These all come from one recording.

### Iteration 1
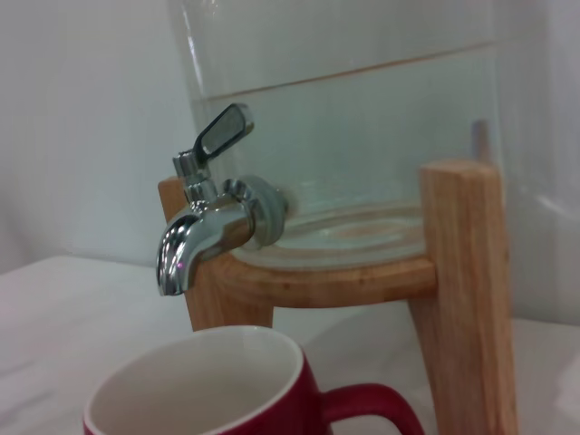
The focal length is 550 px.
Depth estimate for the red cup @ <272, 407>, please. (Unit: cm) 17.6 cm

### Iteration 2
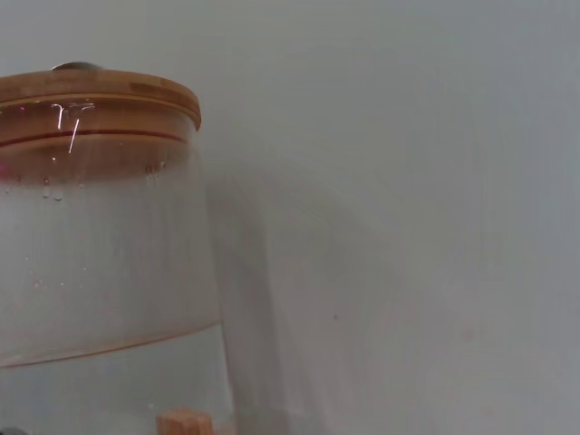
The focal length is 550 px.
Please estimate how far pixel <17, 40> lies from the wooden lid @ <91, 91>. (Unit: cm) 29.6 cm

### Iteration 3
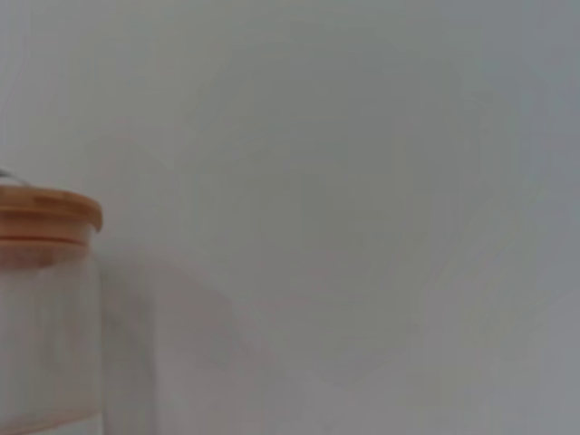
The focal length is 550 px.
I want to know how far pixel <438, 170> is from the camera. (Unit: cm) 44.3 cm
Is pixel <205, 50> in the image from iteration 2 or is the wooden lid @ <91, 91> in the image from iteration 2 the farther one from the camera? pixel <205, 50> in the image from iteration 2
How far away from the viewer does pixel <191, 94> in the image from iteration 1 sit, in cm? 51.3 cm
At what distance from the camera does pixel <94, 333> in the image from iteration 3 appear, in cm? 37.6 cm
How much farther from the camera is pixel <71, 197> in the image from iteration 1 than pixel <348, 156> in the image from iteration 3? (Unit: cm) 26.5 cm
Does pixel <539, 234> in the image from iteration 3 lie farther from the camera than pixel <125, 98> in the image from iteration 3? no
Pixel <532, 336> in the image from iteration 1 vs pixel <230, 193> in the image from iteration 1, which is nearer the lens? pixel <230, 193> in the image from iteration 1
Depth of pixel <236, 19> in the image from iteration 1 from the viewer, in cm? 23.0 cm
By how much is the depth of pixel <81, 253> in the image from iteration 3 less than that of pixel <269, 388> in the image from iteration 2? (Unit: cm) 6.0 cm
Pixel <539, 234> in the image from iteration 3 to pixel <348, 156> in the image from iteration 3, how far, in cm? 16.0 cm
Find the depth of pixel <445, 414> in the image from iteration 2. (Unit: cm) 38.9 cm
